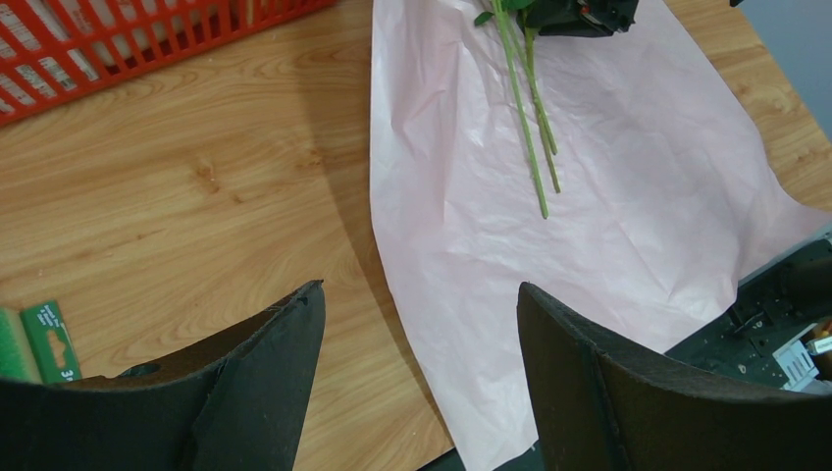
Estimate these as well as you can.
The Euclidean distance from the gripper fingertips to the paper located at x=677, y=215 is 421 mm.
